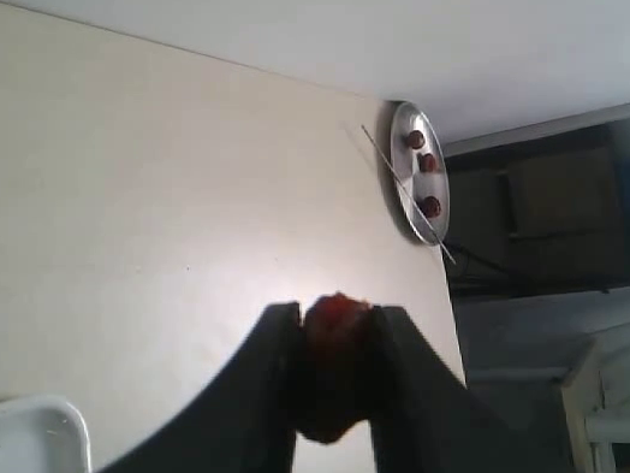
Q: Say the depth of the spot at pixel <510, 372>.
A: about 203.9 centimetres
Q: How do the small pale dish at <405, 202> and the spot at pixel <503, 315> compare, which is closer to the camera?
A: the small pale dish at <405, 202>
Q: Based on this photo, what's the distance between the spot at pixel <30, 325> and the small pale dish at <405, 202>?
A: about 52.8 centimetres
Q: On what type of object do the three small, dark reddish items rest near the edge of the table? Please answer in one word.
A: Plate
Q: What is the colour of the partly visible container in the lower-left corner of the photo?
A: The container in the lower-left corner is white.
Q: How far is the spot at pixel <400, 463> from where the picture was taken?
A: about 8.6 centimetres
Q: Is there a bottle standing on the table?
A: No, there is no bottle on the table.
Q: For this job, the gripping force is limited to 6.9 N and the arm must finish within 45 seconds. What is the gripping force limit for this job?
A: The gripping force limit is 6.9 N.
